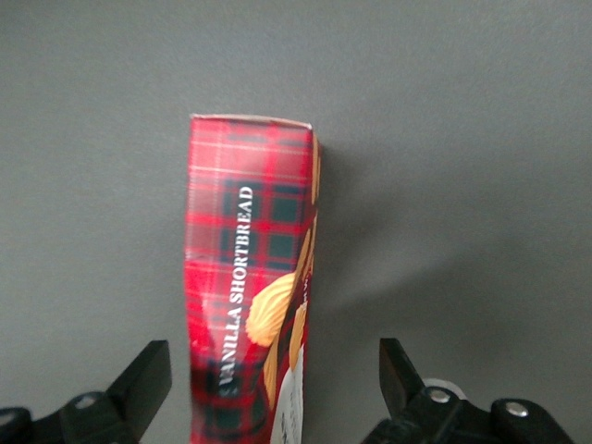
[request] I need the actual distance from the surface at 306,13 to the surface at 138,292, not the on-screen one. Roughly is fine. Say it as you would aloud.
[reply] Twenty centimetres.
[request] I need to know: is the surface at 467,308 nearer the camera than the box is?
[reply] Nope.
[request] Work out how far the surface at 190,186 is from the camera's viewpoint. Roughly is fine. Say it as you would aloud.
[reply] Eleven centimetres.
